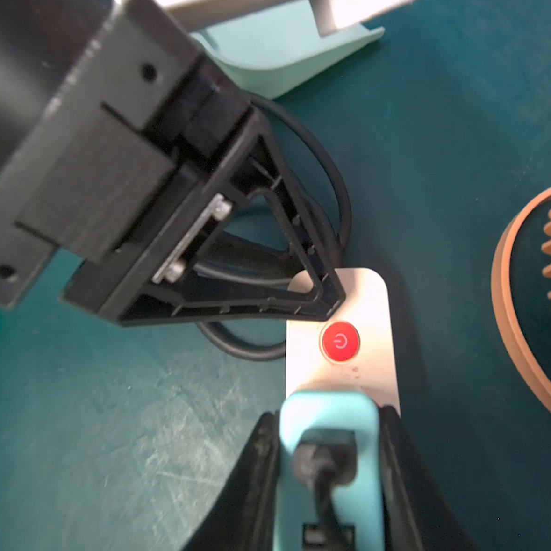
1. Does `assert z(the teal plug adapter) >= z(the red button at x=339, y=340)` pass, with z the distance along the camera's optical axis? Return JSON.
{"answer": "no"}
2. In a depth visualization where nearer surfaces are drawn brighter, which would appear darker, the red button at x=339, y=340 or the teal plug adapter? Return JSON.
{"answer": "the red button"}
